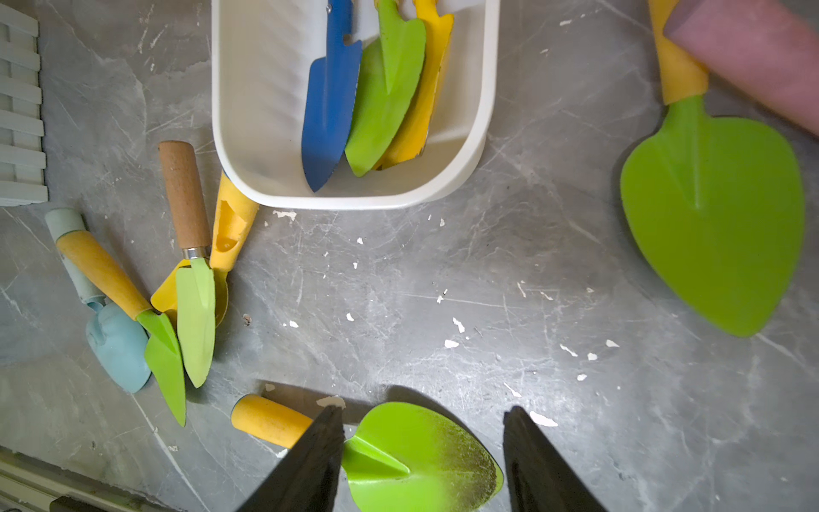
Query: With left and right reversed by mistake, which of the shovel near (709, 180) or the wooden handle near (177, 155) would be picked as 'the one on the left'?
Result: the shovel
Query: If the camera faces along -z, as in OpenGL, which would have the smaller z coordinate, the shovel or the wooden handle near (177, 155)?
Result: the wooden handle
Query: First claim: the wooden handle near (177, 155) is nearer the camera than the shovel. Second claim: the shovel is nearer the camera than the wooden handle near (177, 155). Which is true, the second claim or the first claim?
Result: the second claim
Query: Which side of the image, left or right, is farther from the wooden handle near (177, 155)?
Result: right
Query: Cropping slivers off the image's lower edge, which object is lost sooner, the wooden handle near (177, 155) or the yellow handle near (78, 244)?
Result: the yellow handle
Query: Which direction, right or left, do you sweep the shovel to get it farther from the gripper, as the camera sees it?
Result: right
